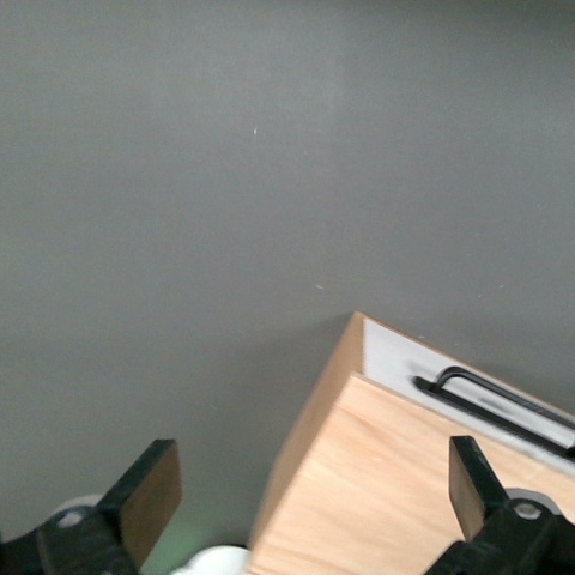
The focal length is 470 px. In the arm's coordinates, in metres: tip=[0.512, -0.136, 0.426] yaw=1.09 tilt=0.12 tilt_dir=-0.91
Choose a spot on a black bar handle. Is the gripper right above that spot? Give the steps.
Black bar handle: pixel (433, 388)
Where the gripper would land: (354, 273)
Gap right in the picture ≈ 0.080 m
Gap up in the picture ≈ -0.088 m
Picture right, in the arm's axes = (cos(yaw), sin(yaw)) = (cos(1.09), sin(1.09)) = (0.462, 0.887)
Picture up, in the arm's axes = (-sin(yaw), cos(yaw)) = (-0.887, 0.462)
Move = gap right * picture right + gap up * picture up = 0.080 * (0.462, 0.887) + (-0.088) * (-0.887, 0.462) = (0.115, 0.030) m
Goal = tip + move = (0.512, -0.136) + (0.115, 0.030) = (0.627, -0.106) m
Length of the move = sqrt(0.115^2 + 0.030^2) = 0.119 m
Lined up (within 0.02 m)? 0.119 >= 0.02, so no
